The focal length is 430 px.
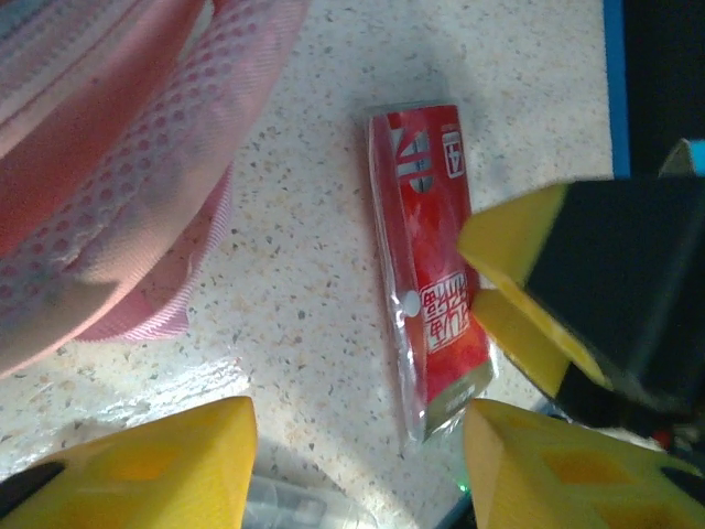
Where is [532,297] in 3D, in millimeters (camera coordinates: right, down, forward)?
(50, 9, 118)

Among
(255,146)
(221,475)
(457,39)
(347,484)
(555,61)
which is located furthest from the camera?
(555,61)

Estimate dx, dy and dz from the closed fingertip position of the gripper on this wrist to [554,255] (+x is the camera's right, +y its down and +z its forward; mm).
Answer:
(55, -37, 26)

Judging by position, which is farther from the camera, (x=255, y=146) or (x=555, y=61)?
(x=555, y=61)

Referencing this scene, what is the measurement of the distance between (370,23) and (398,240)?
0.097 meters

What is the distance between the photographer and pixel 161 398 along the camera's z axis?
14.1 cm

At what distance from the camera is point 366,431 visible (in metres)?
0.202

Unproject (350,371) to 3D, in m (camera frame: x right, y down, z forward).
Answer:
(-0.001, 0.049, 0.194)

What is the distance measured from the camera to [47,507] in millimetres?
55

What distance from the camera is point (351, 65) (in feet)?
0.604

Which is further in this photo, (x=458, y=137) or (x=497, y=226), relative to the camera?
(x=458, y=137)

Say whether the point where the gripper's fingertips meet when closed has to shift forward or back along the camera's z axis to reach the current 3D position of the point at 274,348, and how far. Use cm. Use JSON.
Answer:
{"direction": "forward", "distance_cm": 7.5}

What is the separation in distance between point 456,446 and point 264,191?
0.187m

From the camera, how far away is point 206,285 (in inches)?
5.88

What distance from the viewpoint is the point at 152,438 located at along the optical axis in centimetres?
7.1

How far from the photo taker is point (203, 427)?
0.250ft

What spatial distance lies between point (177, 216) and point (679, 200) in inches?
4.87

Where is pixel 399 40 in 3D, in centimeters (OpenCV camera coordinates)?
(2.2, -10.6, 20.1)

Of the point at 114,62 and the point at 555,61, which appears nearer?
the point at 114,62

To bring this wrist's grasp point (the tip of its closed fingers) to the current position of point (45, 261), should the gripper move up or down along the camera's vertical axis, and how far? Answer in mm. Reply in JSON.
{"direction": "up", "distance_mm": 35}

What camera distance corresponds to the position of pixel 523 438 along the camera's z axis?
71mm

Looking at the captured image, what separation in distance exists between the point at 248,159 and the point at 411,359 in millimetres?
122

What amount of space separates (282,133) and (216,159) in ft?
0.268

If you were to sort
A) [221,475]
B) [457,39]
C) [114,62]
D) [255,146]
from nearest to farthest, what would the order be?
[221,475], [114,62], [255,146], [457,39]

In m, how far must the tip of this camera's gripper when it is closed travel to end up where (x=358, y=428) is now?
0.114

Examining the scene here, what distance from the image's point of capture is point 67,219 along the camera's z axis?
7.3 cm

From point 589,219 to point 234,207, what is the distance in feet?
0.375
